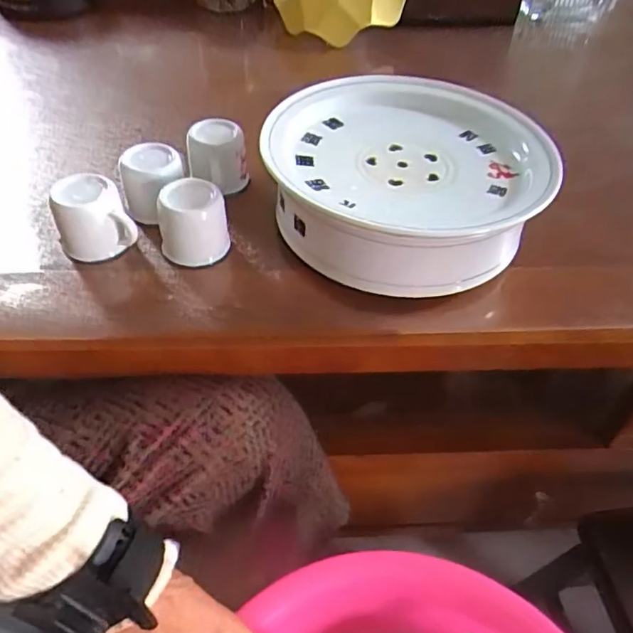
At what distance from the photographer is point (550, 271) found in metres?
0.467

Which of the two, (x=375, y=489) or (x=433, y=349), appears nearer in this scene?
(x=433, y=349)

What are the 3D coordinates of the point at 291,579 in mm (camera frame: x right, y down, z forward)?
(-18, 193, 409)

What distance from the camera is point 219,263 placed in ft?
1.466

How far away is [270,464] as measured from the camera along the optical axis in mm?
432

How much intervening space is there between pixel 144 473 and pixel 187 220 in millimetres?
183

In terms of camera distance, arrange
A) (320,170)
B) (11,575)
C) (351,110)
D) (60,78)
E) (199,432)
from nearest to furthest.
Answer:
1. (11,575)
2. (199,432)
3. (320,170)
4. (351,110)
5. (60,78)

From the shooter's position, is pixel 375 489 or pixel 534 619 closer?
pixel 534 619

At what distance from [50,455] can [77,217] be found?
0.209m

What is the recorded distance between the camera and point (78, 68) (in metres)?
0.696

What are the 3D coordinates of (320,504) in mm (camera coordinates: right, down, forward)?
(4, 189, 557)

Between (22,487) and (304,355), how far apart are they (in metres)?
0.205

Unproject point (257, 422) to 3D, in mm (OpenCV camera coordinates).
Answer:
(-44, 78, 409)

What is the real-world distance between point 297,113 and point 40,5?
594mm

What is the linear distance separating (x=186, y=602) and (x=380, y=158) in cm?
35.0

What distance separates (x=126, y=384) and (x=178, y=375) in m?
0.037

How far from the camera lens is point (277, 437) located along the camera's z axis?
426 millimetres

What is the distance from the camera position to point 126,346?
1.293ft

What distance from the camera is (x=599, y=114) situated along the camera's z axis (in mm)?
690

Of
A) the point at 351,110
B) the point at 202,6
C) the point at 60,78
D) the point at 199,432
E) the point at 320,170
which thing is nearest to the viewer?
the point at 199,432

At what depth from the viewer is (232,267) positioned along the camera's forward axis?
0.448 metres

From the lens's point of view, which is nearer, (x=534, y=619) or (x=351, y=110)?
(x=534, y=619)

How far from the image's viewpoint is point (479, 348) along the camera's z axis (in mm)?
413
